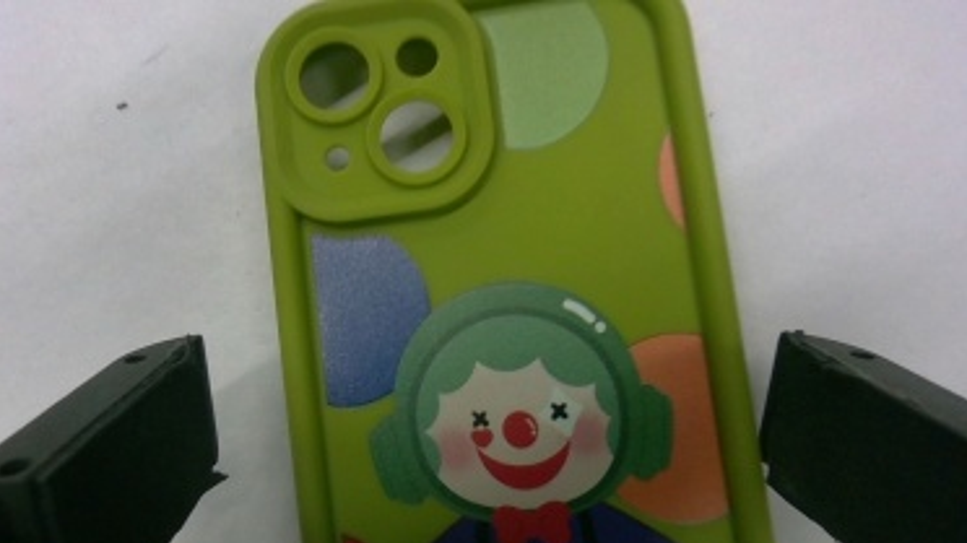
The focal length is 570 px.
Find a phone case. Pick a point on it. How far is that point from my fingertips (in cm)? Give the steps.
Where the fingertips would meet: pixel (490, 349), depth ≈ 11.4 cm
Phone case: pixel (523, 429), depth ≈ 9.4 cm
Ahead = object depth − fingertip depth = 9.4 − 11.4 = -2.0 cm
Right of the fingertips ≈ 0.4 cm
Down from the fingertips ≈ 1.2 cm
Total distance = √(ahead² + right² + down²) = √((-2.0)² + 0.4² + 1.2²) = 2.4 cm
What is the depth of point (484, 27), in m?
0.100
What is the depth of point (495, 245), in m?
0.097
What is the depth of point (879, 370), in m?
0.070
